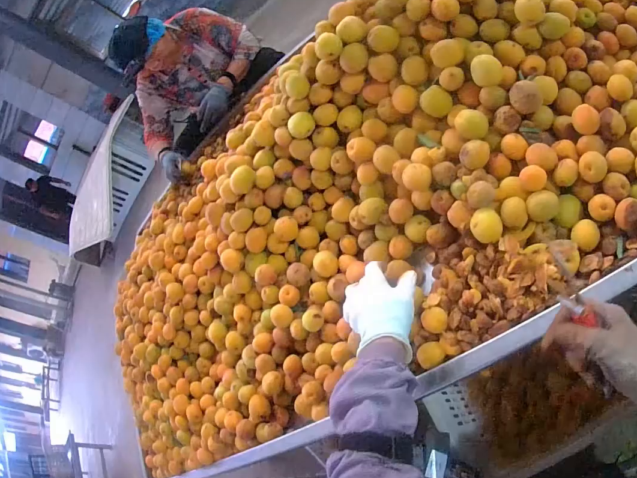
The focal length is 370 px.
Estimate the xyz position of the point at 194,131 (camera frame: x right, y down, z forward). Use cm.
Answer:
(-49.6, -41.1, 132.4)

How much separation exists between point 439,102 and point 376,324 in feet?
1.039

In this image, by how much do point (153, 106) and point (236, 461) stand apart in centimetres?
120.0

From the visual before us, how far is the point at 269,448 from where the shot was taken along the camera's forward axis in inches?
21.97

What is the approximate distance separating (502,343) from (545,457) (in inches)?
11.47

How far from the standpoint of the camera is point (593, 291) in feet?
1.010

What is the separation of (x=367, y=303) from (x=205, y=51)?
118.6 cm

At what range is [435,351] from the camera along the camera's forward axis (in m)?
0.435

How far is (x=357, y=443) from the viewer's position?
325mm

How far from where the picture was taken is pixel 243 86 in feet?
3.897

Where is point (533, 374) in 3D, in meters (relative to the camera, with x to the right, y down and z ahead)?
(0.383, 0.247, 0.553)

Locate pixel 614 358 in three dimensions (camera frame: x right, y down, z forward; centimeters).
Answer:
(22.6, 9.1, 20.7)

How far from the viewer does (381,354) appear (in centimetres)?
36.7

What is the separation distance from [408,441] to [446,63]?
0.476 meters

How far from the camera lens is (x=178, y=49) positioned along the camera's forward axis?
1171 mm

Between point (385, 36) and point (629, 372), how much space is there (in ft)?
1.732

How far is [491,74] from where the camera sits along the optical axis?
412mm

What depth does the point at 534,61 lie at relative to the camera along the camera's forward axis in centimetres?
40.3
